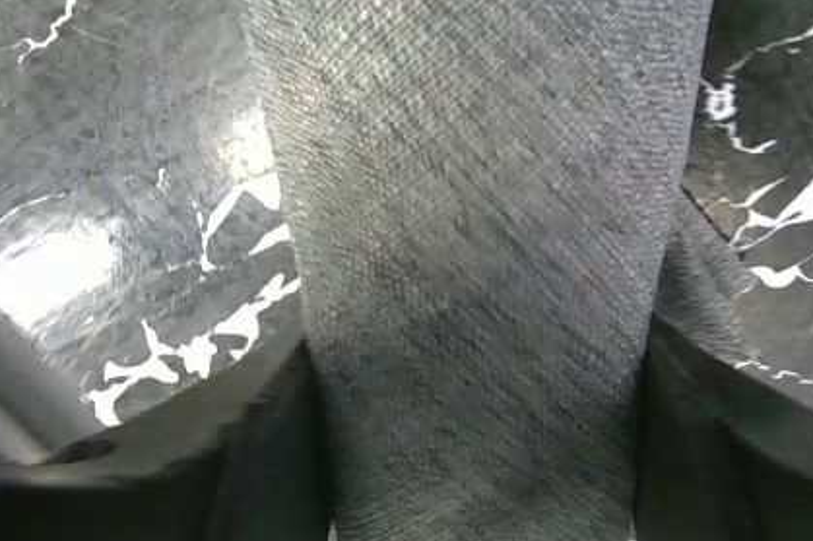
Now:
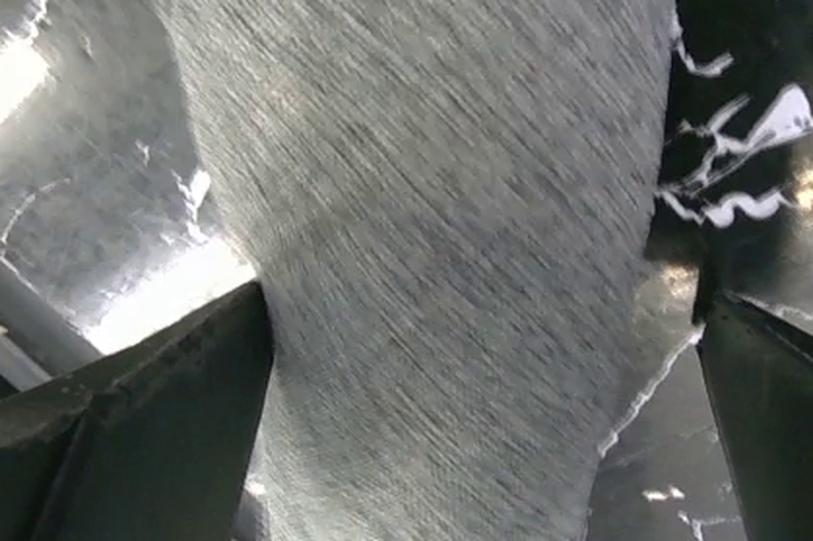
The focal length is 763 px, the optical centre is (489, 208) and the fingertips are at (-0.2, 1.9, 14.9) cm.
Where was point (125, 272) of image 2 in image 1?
[113, 296]
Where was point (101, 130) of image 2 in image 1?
[113, 148]
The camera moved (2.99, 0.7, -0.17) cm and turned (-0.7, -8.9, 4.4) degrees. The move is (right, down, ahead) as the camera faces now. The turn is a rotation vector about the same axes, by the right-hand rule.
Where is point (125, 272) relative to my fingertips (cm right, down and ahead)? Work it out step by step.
In image 1: (113, 296)
Lens distortion: small
Corrected for the turn = (113, 296) rotated by (0.7, 8.9, -4.4) degrees = (258, 304)
Parallax in x = 258 − 125 = 133 px
Pixels from centre = 258 − 489 = -231 px
Depth = (focal length × move right − pixels from centre × move ahead) / parallax = (763 × 2.99 − (-231) × (-0.17)) / 133 = (2281.37 − 39.27) / 133 = 2242.1 / 133 = 16.9 cm
Right of the camera = (x − centre x) × depth / focal length = (125 − 489) × 16.9 / 763 = -8.1 cm
Down from the camera = (y − centre y) × depth / focal length = (272 − 208) × 16.9 / 763 = 1.4 cm
From the fingertips = (right, down, depth) − fingertips = (-8.1, 1.4, 16.9) − (-0.2, 1.9, 14.9) = (-7.9, -0.5, 2.0) cm
If I closed now, would that point be between the fingertips? no
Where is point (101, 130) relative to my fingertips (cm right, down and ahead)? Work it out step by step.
In image 1: (113, 148)
Lens distortion: small
Corrected for the turn = (113, 148) rotated by (0.7, 8.9, -4.4) degrees = (247, 165)
Parallax in x = 247 − 101 = 146 px
Pixels from centre = 247 − 489 = -242 px
Depth = (focal length × move right − pixels from centre × move ahead) / parallax = (763 × 2.99 − (-242) × (-0.17)) / 146 = (2281.37 − 41.14) / 146 = 2240.23 / 146 = 15.3 cm
Right of the camera = (x − centre x) × depth / focal length = (101 − 489) × 15.3 / 763 = -7.8 cm
Down from the camera = (y − centre y) × depth / focal length = (130 − 208) × 15.3 / 763 = -1.6 cm
From the fingertips = (right, down, depth) − fingertips = (-7.8, -1.6, 15.3) − (-0.2, 1.9, 14.9) = (-7.6, -3.5, 0.4) cm
If I closed now, would that point be between the fingertips? no
